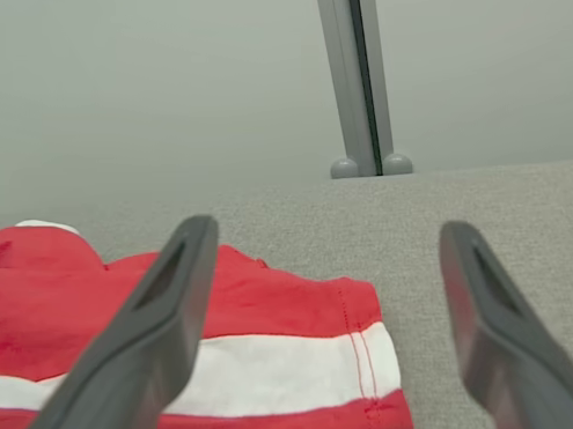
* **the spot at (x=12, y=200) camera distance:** 92.8 cm.
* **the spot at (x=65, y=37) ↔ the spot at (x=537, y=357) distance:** 79.5 cm.
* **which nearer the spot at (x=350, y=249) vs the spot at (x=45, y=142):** The spot at (x=350, y=249).
